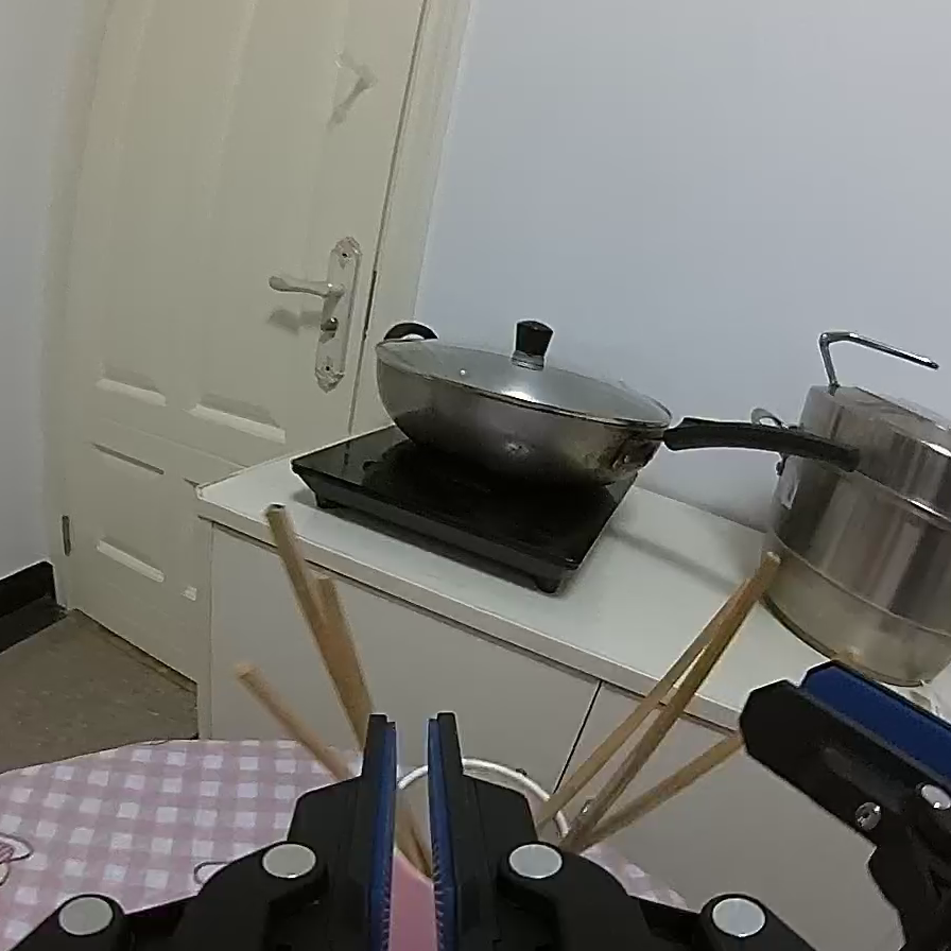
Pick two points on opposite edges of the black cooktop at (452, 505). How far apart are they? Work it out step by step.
True span ≈ 27.1 cm
Opposite edges: (297, 473), (597, 536)
Span in the image = √((597 − 297)² + (536 − 473)²) = 307 px
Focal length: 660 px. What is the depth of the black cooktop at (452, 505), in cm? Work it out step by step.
Depth = focal length × true span ÷ span in the image = 660 × 27.1 ÷ 307 = 58.3 cm
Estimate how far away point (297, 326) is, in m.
1.027
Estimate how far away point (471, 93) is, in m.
0.761
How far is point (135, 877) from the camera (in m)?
0.302
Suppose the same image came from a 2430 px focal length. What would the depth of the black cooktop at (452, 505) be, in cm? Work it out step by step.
Depth = focal length × true span ÷ span in the image = 2430 × 27.1 ÷ 307 = 214.5 cm
